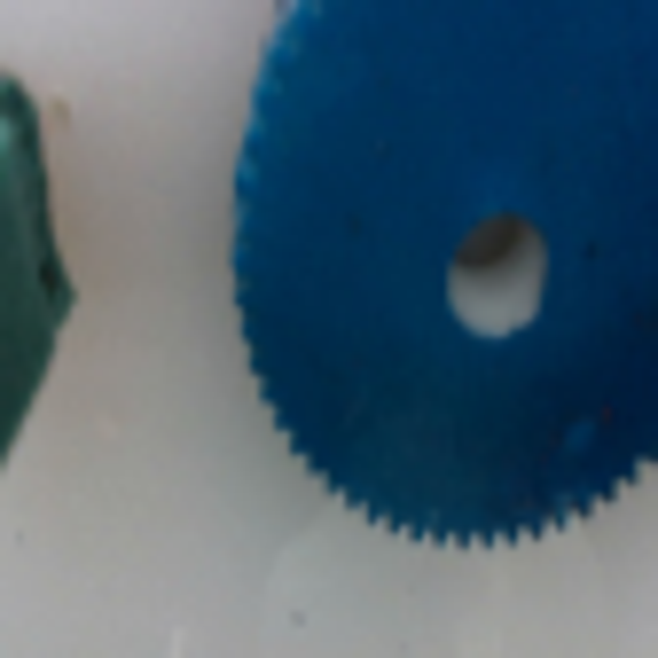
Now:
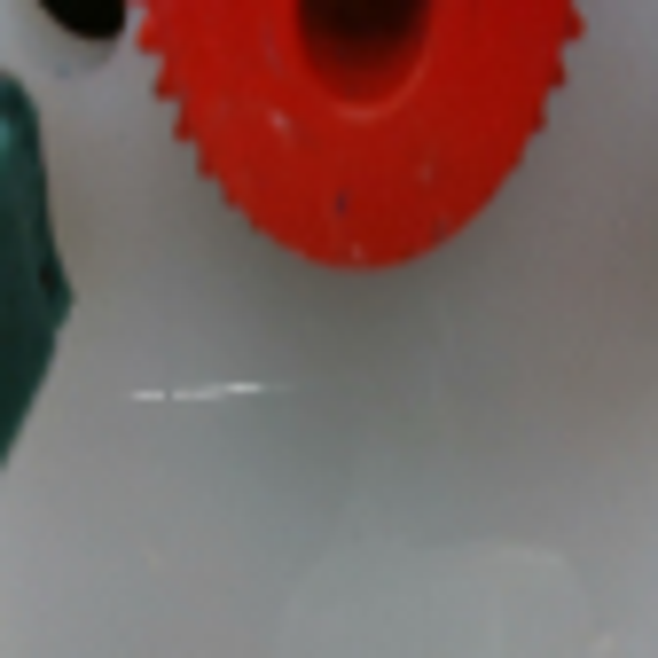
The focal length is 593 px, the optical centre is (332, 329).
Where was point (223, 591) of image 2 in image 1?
out of view
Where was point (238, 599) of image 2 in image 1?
out of view
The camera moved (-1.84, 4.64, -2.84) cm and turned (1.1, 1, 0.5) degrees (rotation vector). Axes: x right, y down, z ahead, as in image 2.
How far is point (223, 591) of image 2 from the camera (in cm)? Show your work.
Match in image 1: out of view, so can't triangulate
Estimated depth ~ 26.9 cm
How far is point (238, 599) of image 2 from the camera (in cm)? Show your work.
Match in image 1: out of view, so can't triangulate
Estimated depth ~ 27.0 cm
